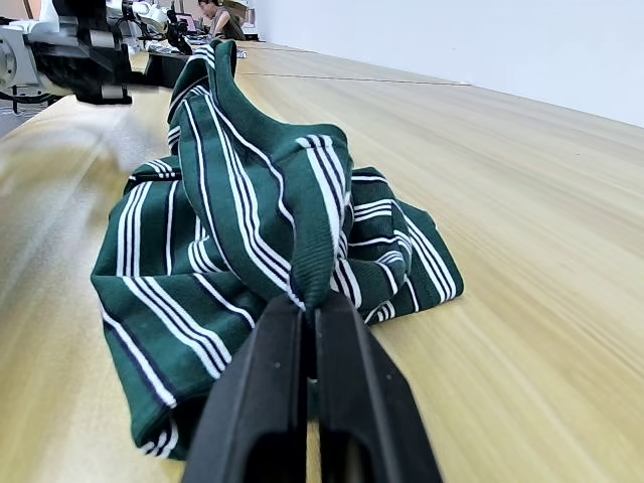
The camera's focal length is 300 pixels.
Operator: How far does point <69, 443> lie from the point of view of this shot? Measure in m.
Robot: about 0.101 m
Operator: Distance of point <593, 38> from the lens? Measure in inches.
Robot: about 21.0 in
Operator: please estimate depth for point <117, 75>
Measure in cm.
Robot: about 27.2 cm
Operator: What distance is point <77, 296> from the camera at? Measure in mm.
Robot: about 154 mm
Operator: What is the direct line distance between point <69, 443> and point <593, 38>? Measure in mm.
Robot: about 853 mm
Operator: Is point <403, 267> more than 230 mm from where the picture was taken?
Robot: no
